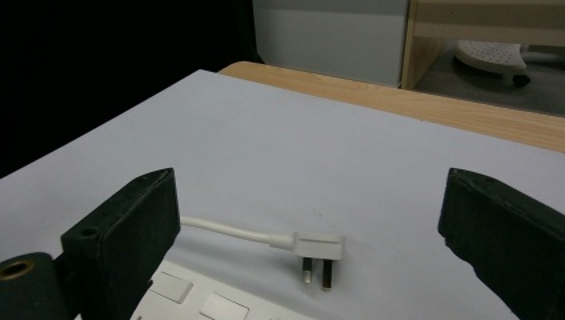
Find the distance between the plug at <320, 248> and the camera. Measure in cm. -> Relative to the camera, the plug at <320, 248> sits at a depth of 19.1 cm.
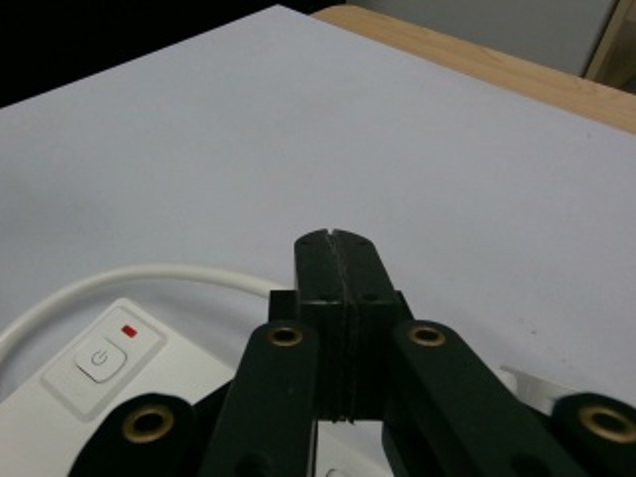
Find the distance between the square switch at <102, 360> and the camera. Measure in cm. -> Relative to the camera, the square switch at <102, 360> sits at a depth of 15.0 cm.
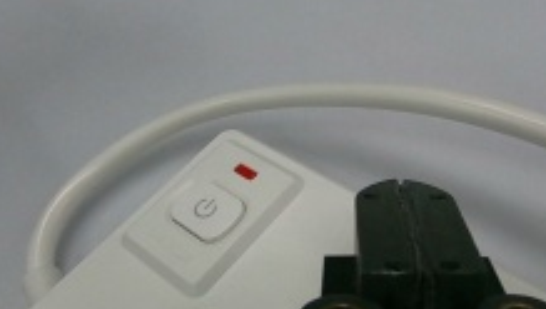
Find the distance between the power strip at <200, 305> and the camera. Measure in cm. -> Relative to the camera, the power strip at <200, 305> sits at a depth of 11.9 cm.
